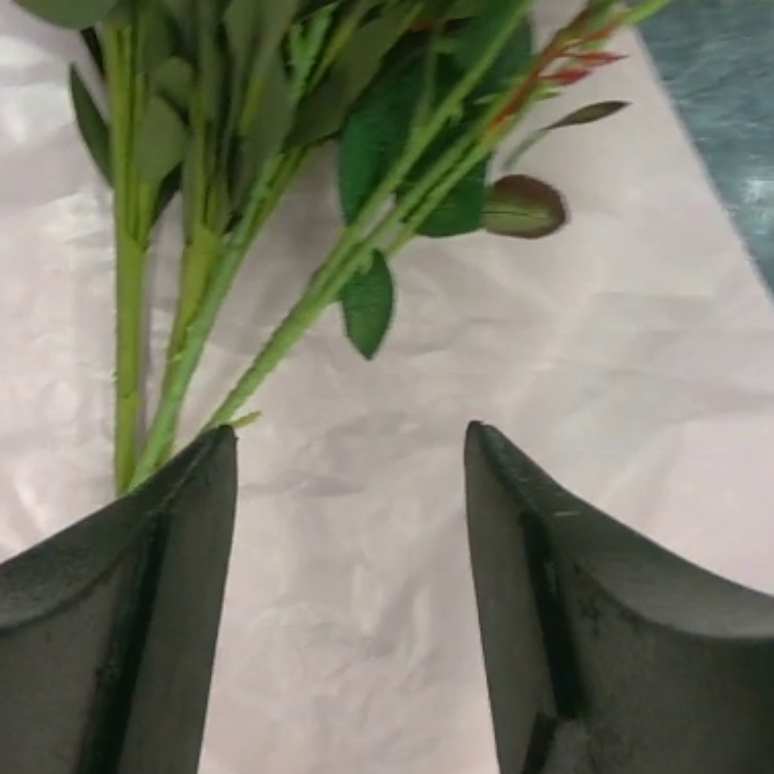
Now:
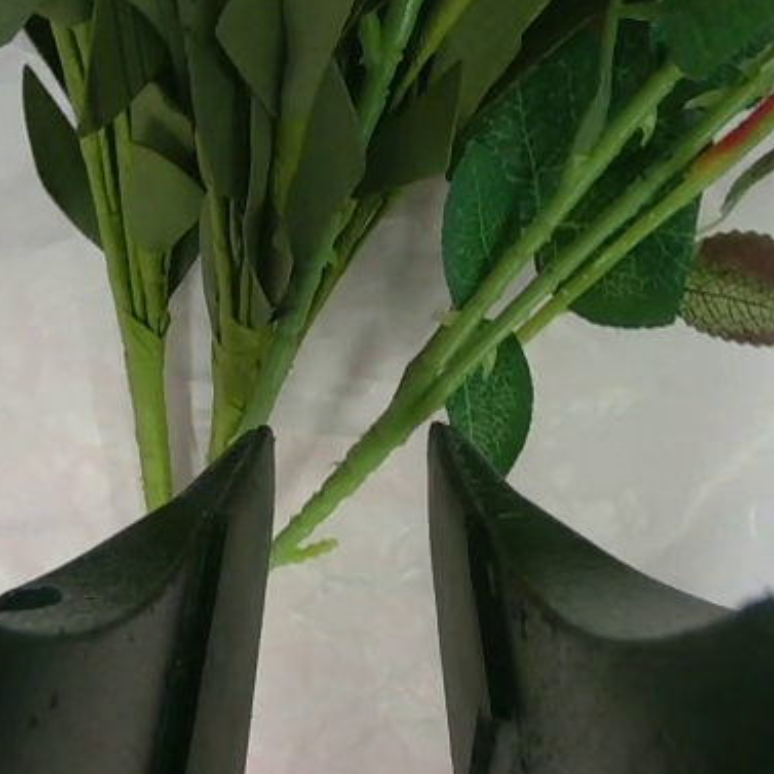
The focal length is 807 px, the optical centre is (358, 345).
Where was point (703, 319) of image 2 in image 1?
[494, 227]
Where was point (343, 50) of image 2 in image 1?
[282, 50]
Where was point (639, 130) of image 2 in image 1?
[450, 116]
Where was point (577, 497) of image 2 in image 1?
[432, 410]
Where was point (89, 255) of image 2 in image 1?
[90, 205]
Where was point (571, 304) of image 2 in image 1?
[417, 228]
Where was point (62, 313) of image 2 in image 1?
[61, 254]
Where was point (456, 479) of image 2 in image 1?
on the gripper
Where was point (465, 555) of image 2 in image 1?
on the gripper
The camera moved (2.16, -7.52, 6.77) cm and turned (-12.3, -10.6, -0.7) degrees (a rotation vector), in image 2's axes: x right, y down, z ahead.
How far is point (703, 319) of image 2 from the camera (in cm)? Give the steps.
In image 1: (494, 227)
Lens distortion: small
With the camera's turn undone = (494, 227) rotated by (12.3, 10.6, 0.7) degrees = (671, 32)
Parallax in y = 32 - 319 = -287 px
Pixels from centre = 32 - 345 = -313 px
Depth = (focal length * move down - pixels from centre * move ahead) / parallax = (807 * (-7.52) - (-313) * 6.77) / (-287) = (-6068.64 - (-2119.01)) / (-287) = -3949.63 / (-287) = 13.8 cm
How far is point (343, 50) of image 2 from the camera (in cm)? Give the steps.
In image 1: (282, 50)
Lens distortion: small
With the camera's turn undone = (282, 50) rotated by (12.3, 10.6, 0.7) degrees = (437, -167)
Parallax in y = -167 - 50 = -217 px
Pixels from centre = -167 - 345 = -512 px
Depth = (focal length * move down - pixels from centre * move ahead) / parallax = (807 * (-7.52) - (-512) * 6.77) / (-217) = (-6068.64 - (-3466.24)) / (-217) = -2602.4 / (-217) = 12.0 cm
